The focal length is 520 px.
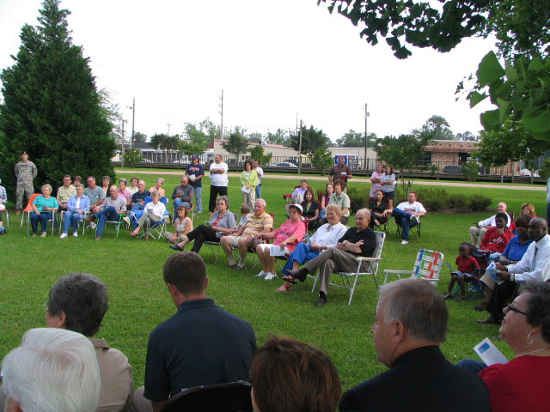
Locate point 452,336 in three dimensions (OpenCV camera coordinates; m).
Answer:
(1.86, 1.37, 5.43)

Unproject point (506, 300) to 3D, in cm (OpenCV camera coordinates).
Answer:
(271, 111, 606)

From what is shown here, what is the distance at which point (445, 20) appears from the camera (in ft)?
15.3

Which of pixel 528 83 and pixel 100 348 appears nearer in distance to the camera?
pixel 528 83

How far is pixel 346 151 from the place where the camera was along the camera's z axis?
2758 inches

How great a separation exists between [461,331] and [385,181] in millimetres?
8647

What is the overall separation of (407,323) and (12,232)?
11.5 m

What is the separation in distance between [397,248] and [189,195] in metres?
5.68

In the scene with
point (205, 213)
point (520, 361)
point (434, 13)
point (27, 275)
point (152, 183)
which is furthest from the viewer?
point (152, 183)

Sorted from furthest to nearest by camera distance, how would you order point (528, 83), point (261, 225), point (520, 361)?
point (261, 225)
point (520, 361)
point (528, 83)

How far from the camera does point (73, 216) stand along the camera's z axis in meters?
11.7

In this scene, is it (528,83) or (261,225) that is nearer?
(528,83)

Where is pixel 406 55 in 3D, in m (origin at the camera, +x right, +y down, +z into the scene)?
(1.24, -1.41, 4.84)

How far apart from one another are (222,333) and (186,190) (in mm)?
11452

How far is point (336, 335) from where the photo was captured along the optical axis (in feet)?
17.7

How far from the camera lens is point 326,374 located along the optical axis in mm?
1637

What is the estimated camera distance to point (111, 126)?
53.7 feet

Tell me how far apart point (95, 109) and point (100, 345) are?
14.6 m

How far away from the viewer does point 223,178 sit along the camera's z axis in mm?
15016

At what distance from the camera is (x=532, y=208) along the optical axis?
27.8ft

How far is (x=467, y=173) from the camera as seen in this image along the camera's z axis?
27047mm

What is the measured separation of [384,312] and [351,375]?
2.37 m

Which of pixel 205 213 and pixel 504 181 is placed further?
pixel 504 181
